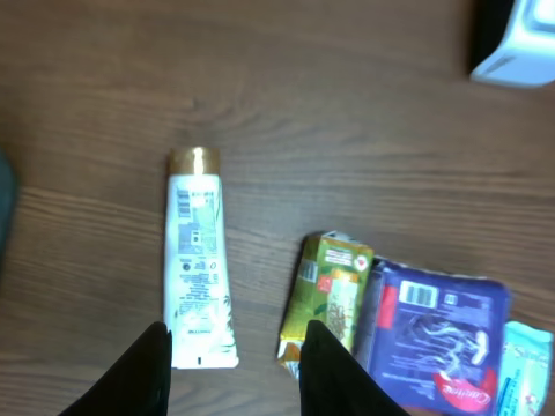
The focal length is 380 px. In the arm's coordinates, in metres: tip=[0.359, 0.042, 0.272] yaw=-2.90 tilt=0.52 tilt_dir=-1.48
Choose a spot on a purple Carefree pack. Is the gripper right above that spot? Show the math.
Purple Carefree pack: at (442, 316)
Going straight down, the gripper lands at: (203, 262)
Error right in the picture ≈ 0.212 m
Error up in the picture ≈ -0.045 m
Picture right, in the arm's axes = (cos(yaw), sin(yaw)) = (cos(-2.90), sin(-2.90)) = (-0.971, -0.239)
Picture up, in the arm's axes = (-sin(yaw), cos(yaw)) = (0.239, -0.971)
Move = error right · picture right + error up · picture up = 0.212 · (-0.971, -0.239) + (-0.045) · (0.239, -0.971) = (-0.217, -0.007) m
New position = tip + move = (0.359, 0.042) + (-0.217, -0.007) = (0.142, 0.035) m
Length of the move = √((-0.217)² + (-0.007)²) = 0.217 m
Lined up (within 0.02 m)? 0.217 ≥ 0.02, so no
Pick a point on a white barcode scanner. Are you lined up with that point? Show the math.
White barcode scanner: at (537, 34)
Going straight down, the gripper lands at: (203, 262)
Error right in the picture ≈ 0.309 m
Error up in the picture ≈ 0.216 m
Picture right, in the arm's axes = (cos(yaw), sin(yaw)) = (cos(-2.90), sin(-2.90)) = (-0.971, -0.239)
Picture up, in the arm's axes = (-sin(yaw), cos(yaw)) = (0.239, -0.971)
Move = error right · picture right + error up · picture up = 0.309 · (-0.971, -0.239) + 0.216 · (0.239, -0.971) = (-0.248, -0.284) m
New position = tip + move = (0.359, 0.042) + (-0.248, -0.284) = (0.111, -0.242) m
Length of the move = √((-0.248)² + (-0.284)²) = 0.377 m
Lined up (within 0.02 m)? 0.377 ≥ 0.02, so no
